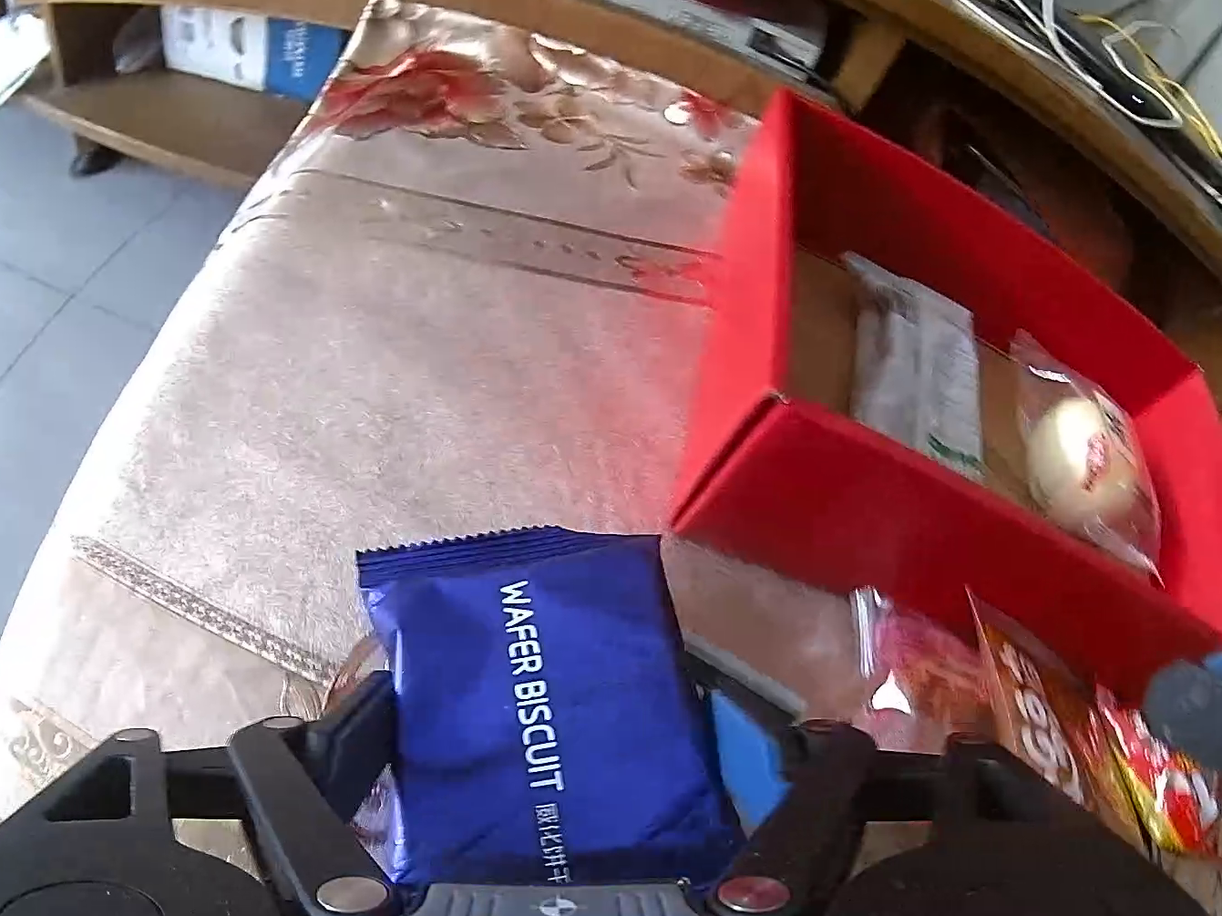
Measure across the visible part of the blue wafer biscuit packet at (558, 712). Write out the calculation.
Actual size ~ 6.2 cm
Edge pixels: (397, 730), (697, 697)
Size in the image = sqrt((697 - 397)**2 + (730 - 697)**2) = 302 px
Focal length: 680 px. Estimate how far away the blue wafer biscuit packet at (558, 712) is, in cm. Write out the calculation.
Distance from the camera = focal length * actual size / size in the image = 680 * 6.2 / 302 = 14.0 cm
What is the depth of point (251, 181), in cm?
42.8
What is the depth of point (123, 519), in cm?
16.5
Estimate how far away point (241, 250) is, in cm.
21.3
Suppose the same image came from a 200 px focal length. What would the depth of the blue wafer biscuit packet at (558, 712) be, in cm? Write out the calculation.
Distance from the camera = focal length * actual size / size in the image = 200 * 6.2 / 302 = 4.1 cm
